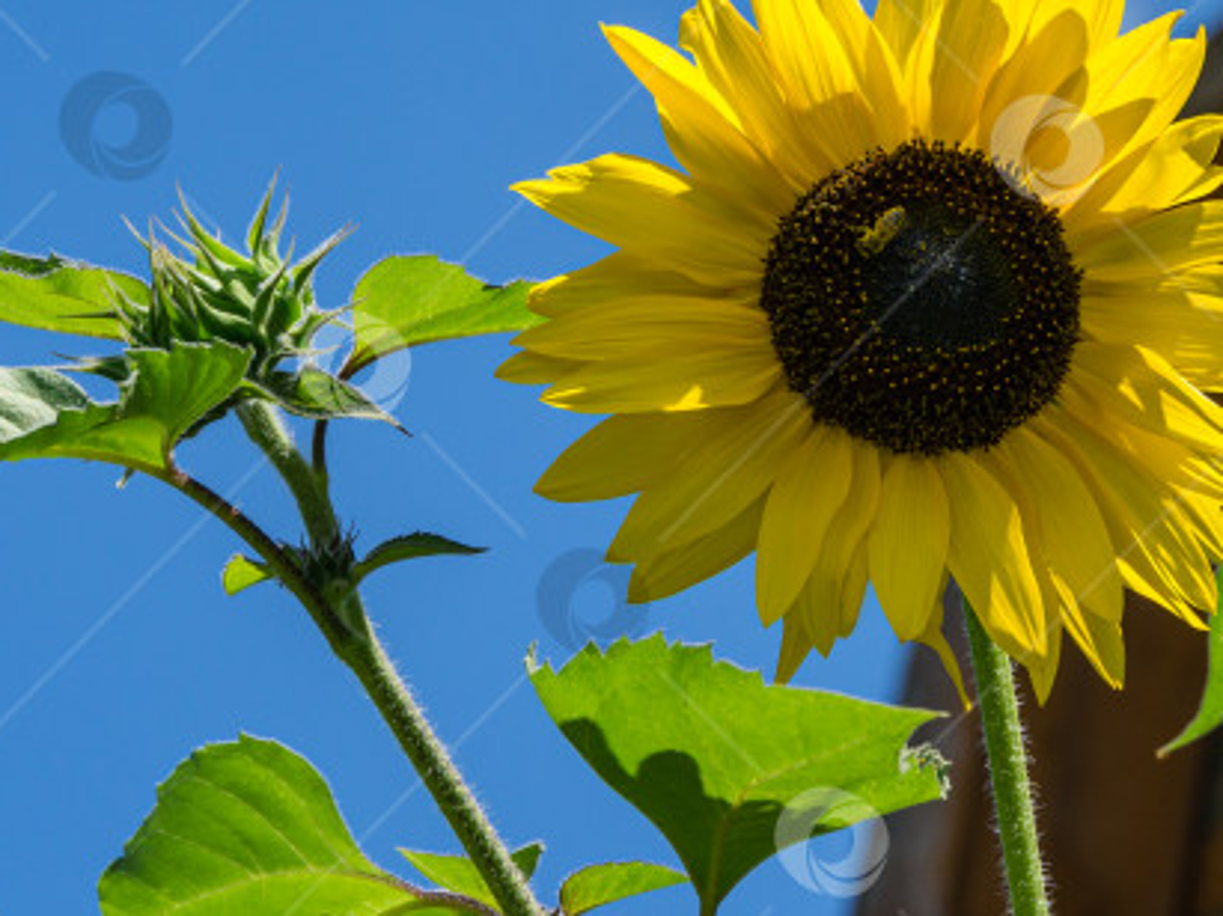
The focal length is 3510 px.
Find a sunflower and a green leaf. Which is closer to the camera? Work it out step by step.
Sunflower: at (917, 307), depth ≈ 77.6 cm
Green leaf: at (733, 753), depth ≈ 69.0 cm
Depths: 69.0 < 77.6
Closer to the camera: green leaf
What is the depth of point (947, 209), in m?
0.778
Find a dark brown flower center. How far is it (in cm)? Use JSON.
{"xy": [923, 298], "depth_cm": 77.5}
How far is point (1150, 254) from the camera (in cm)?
75.6
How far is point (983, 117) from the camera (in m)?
0.773
